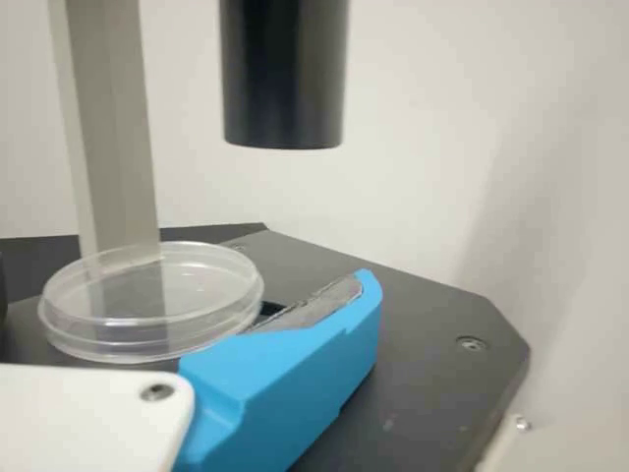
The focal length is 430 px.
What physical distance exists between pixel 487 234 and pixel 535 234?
0.034 m

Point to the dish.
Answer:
[150,296]

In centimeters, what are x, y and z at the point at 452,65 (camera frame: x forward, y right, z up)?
(30.5, 10.0, 12.1)

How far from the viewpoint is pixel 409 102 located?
0.339m

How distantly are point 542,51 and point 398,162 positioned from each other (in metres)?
0.130

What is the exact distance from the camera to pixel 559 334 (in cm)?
28.2

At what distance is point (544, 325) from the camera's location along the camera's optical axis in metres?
0.290

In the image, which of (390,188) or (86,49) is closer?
(86,49)

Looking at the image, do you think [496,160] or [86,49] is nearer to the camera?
[86,49]

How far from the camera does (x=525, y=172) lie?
283mm

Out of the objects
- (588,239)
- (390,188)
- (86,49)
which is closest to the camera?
(86,49)

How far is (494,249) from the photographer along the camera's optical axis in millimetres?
312

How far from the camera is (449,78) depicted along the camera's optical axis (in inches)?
12.15

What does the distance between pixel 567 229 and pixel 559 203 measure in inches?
0.68

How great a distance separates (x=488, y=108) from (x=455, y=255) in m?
0.112

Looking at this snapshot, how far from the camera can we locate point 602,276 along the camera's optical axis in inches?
10.07

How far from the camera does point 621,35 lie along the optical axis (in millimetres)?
229

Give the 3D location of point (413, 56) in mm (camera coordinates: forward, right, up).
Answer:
(326, 78, 137)
